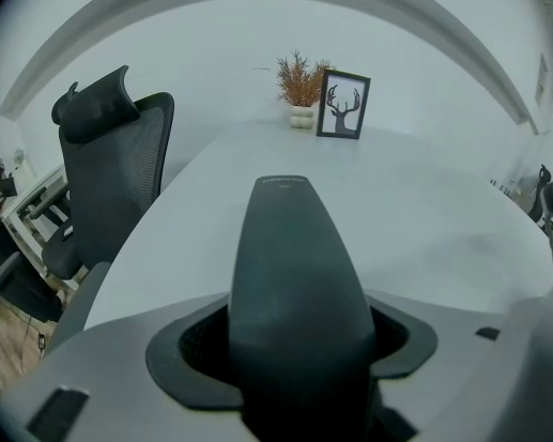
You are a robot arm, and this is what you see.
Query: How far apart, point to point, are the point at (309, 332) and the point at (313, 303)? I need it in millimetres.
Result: 14 mm
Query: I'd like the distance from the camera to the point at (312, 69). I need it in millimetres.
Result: 514 mm
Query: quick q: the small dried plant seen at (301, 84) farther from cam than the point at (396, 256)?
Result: Yes
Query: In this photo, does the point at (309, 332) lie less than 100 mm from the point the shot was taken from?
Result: Yes
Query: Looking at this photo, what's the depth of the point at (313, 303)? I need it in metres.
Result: 0.075 m
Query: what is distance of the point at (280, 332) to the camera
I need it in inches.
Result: 2.7 in
